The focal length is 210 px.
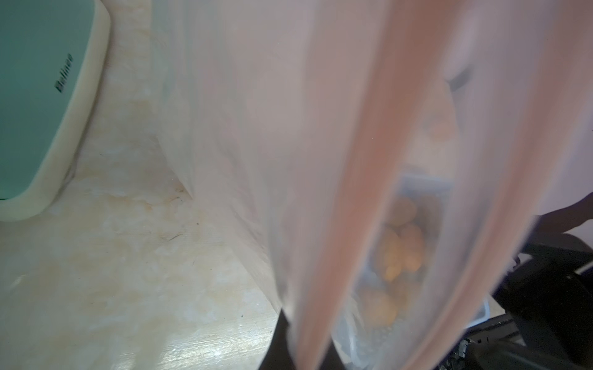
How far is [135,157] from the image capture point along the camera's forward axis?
0.901ft

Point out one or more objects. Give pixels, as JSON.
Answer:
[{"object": "toaster", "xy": [35, 112]}]

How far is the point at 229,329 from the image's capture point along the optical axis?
0.273m

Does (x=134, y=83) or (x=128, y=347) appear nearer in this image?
(x=128, y=347)

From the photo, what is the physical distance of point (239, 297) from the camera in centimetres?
28.7

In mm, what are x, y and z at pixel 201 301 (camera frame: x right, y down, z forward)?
(-126, 150, 267)

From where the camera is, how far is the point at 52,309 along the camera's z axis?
0.211 meters

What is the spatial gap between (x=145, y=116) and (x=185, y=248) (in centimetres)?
18.4

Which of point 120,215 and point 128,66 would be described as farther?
point 128,66

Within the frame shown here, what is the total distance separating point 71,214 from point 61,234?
0.021 metres

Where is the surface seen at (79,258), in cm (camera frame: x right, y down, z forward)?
(-24.2, 8.4, 22.9)

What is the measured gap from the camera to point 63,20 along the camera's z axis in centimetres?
21.0

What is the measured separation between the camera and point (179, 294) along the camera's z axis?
10.21 inches

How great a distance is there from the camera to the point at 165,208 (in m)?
0.275

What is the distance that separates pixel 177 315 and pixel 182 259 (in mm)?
61

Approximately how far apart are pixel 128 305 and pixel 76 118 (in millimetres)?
209

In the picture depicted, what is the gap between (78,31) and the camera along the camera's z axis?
0.232m

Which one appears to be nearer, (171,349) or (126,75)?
(171,349)
